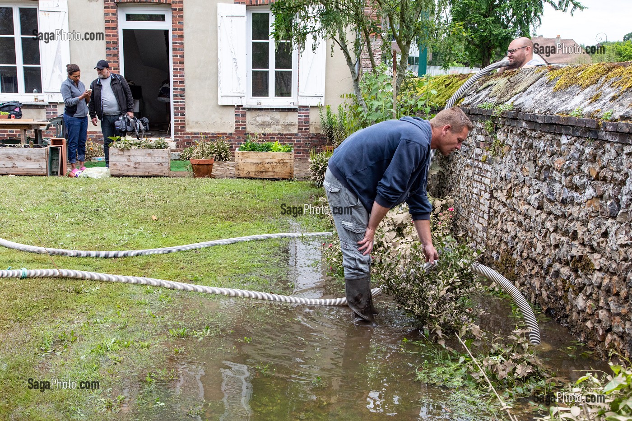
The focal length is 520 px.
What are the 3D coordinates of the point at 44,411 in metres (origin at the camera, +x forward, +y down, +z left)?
(2.77, 1.07, 1.44)

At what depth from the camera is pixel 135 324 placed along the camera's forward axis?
3873mm

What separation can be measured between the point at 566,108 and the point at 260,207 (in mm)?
4759

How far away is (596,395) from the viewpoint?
2328 mm

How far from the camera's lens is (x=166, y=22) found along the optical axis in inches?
489

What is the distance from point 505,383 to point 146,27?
11.8 meters

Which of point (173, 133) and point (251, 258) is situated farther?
point (173, 133)

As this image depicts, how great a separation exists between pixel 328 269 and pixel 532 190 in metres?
2.14

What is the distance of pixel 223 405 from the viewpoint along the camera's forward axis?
2.89 meters

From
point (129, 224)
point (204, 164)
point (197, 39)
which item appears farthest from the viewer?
point (197, 39)

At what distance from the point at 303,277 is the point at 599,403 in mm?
3183

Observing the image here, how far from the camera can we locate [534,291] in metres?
4.40

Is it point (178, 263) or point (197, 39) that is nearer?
point (178, 263)

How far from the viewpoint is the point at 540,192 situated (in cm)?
431

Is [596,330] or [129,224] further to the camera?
[129,224]

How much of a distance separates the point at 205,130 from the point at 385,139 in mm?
9736

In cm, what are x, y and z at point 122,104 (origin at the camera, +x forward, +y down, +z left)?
(1028, -209, 383)

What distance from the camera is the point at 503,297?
4750 millimetres

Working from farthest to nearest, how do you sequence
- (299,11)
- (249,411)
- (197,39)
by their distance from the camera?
1. (197,39)
2. (299,11)
3. (249,411)

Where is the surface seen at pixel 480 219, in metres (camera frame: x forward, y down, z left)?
(5.54, 0.09, -1.75)

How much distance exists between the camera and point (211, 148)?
1216cm

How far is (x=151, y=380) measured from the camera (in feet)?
10.2

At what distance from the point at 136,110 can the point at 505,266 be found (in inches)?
536
